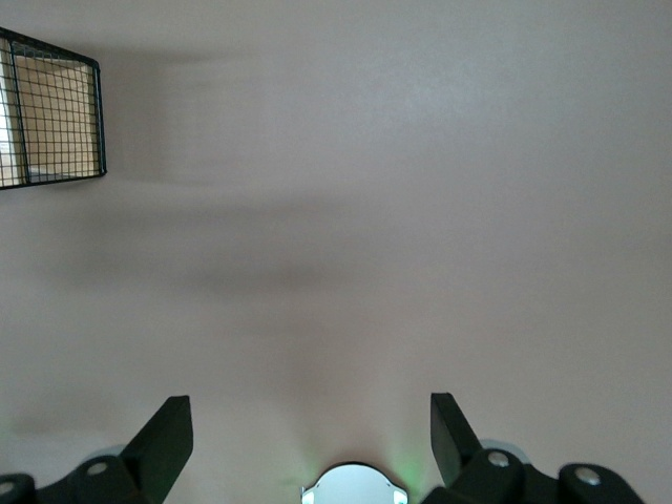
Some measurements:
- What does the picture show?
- A mostly bare, pale grey surface with part of a black wire mesh object at the upper left and dark gripper fingers along the bottom edge.
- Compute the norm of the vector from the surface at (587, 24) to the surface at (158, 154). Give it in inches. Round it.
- roughly 24 in
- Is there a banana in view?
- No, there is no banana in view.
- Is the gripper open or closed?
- The gripper is open.
